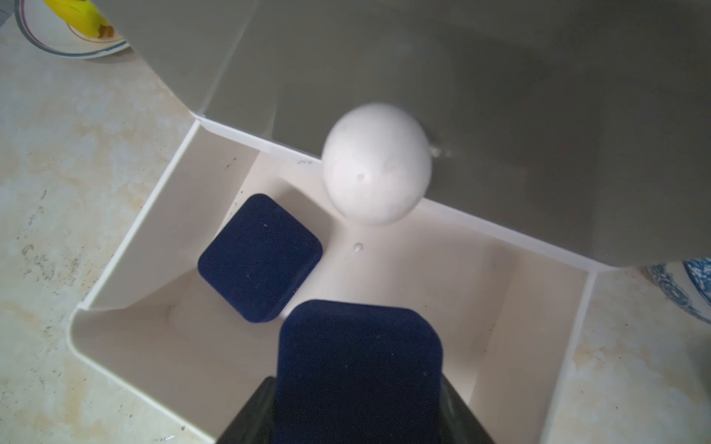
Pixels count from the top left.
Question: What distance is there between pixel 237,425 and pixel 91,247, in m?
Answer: 0.303

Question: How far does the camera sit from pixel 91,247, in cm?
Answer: 25.4

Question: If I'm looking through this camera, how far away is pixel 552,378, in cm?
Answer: 10.7

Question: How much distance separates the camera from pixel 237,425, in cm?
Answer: 6.7

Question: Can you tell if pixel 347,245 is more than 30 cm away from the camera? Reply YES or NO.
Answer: NO.

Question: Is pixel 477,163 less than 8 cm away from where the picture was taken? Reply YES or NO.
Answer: YES.

